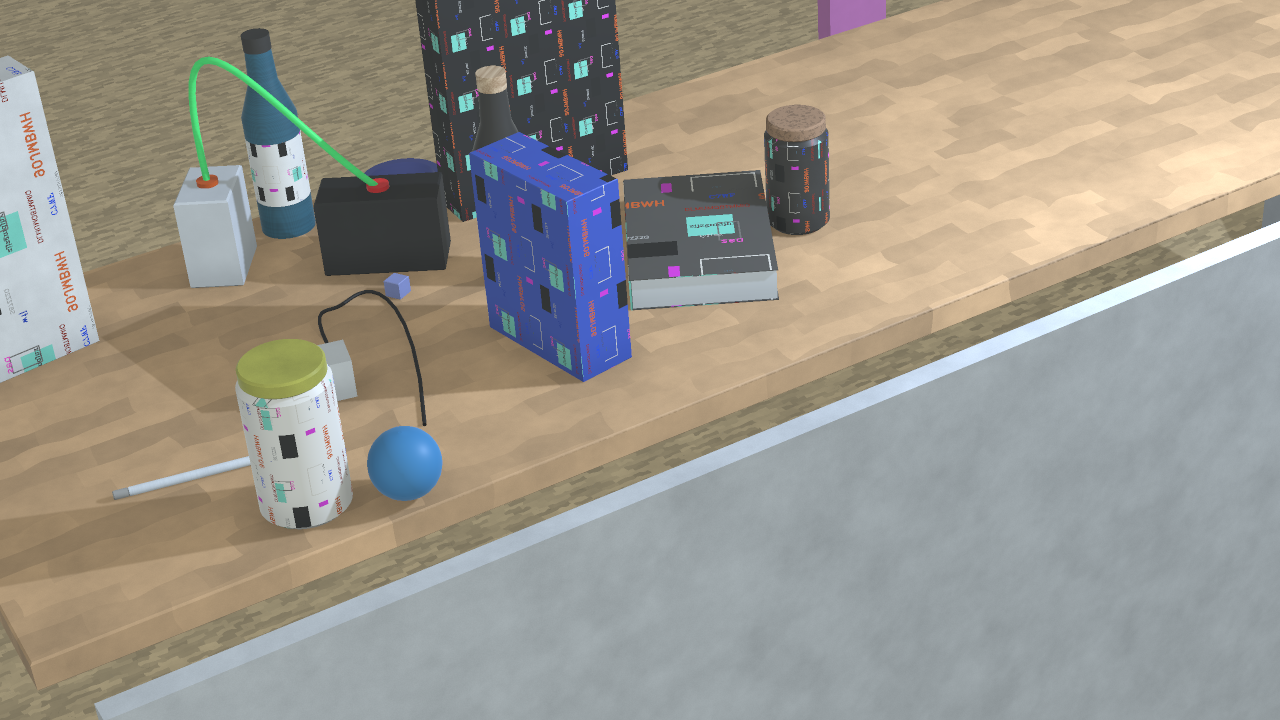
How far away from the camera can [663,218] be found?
2159mm

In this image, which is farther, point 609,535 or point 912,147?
point 912,147

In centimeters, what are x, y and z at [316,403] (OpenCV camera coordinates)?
(-27.5, 3.7, 173.1)

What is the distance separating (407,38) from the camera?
442.5 cm

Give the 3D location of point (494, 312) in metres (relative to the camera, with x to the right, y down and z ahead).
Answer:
(-0.146, -0.048, 2.043)

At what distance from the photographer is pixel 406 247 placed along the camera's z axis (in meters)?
2.152

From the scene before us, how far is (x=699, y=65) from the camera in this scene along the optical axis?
13.806ft

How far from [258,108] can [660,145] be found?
48.1 centimetres

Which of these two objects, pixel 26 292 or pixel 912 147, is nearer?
pixel 26 292

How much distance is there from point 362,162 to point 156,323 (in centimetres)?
184.8

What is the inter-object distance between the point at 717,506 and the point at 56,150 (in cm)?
289.0

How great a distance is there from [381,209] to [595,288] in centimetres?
31.8

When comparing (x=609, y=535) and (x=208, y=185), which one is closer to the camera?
(x=609, y=535)

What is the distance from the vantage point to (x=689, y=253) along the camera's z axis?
209.2cm

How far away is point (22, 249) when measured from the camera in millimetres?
1991

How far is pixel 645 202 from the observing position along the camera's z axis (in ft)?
7.193

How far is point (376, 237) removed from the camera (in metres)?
2.146
